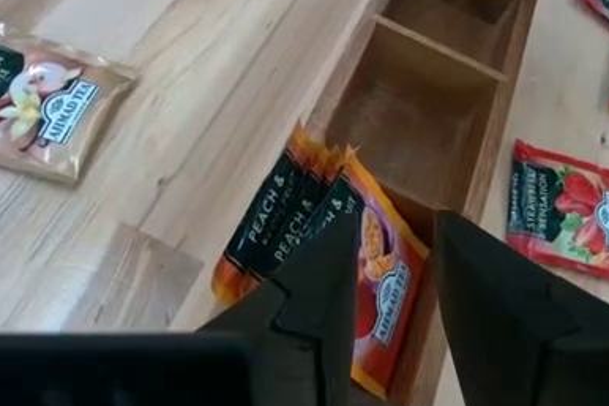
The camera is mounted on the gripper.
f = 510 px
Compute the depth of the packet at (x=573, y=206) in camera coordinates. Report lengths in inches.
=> 10.6 in
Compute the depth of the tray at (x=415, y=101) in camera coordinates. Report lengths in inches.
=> 10.5 in
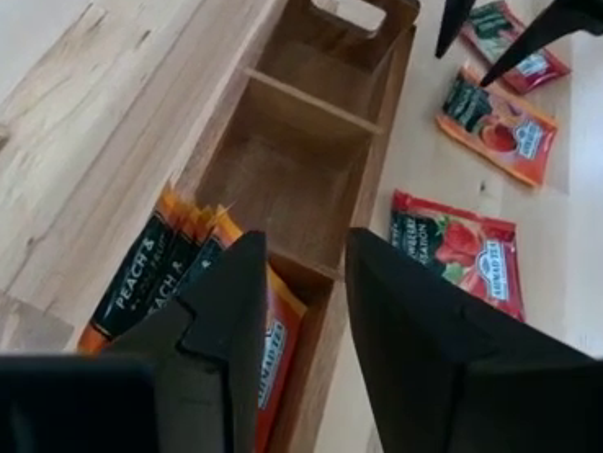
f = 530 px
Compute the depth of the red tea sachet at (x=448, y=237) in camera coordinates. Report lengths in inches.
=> 11.1 in
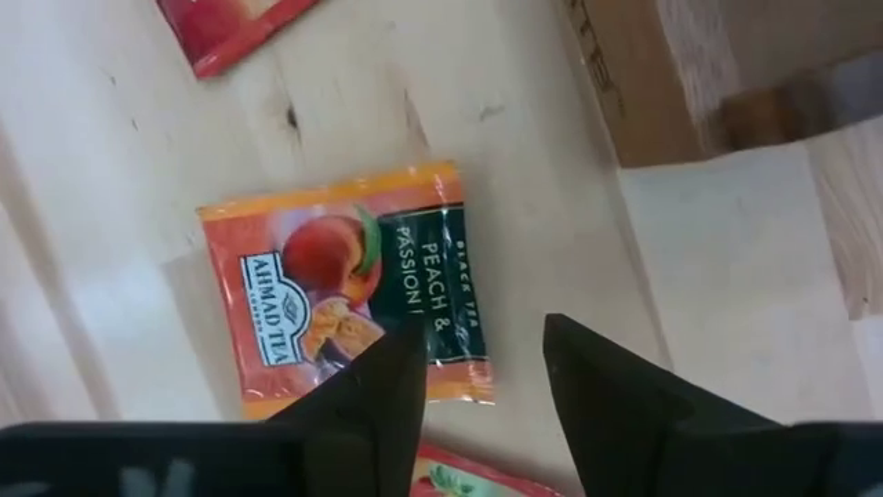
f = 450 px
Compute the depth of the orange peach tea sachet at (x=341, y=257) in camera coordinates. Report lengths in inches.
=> 4.9 in
